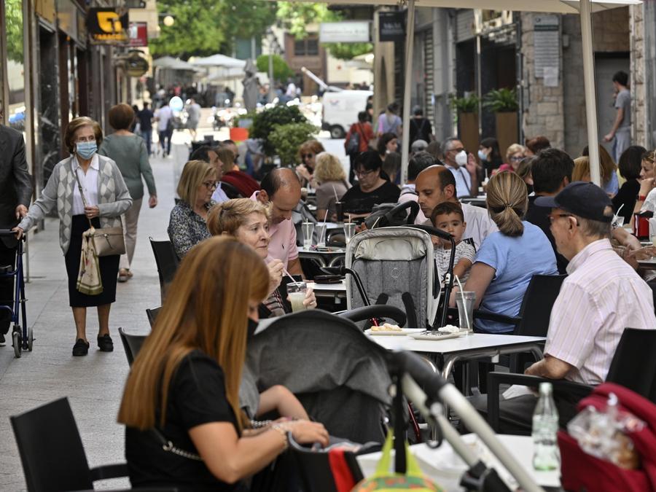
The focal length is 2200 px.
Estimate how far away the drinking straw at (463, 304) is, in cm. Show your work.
Edges: (457, 277), (464, 331)
Real size ≈ 26.3 cm
Apparent size = √((464 - 457)² + (331 - 277)²) = 54 px
Distance from the camera = focal length × real size / apparent size = 2200 × 26.3 / 54 = 1071.5 cm
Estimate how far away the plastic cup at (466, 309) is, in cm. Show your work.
Edges: (466, 290), (466, 332)
Real size ≈ 20.1 cm
Apparent size = 332 - 290 = 42 px
Distance from the camera = focal length × real size / apparent size = 2200 × 20.1 / 42 = 1052.9 cm
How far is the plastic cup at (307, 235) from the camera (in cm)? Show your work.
Edges: (308, 221), (308, 249)
Real size ≈ 21.9 cm
Apparent size = 249 - 221 = 28 px
Distance from the camera = focal length × real size / apparent size = 2200 × 21.9 / 28 = 1720.7 cm
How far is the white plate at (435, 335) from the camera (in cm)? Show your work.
Edges: (409, 335), (461, 335)
Real size ≈ 24.6 cm
Apparent size = 461 - 409 = 52 px
Distance from the camera = focal length × real size / apparent size = 2200 × 24.6 / 52 = 1040.8 cm
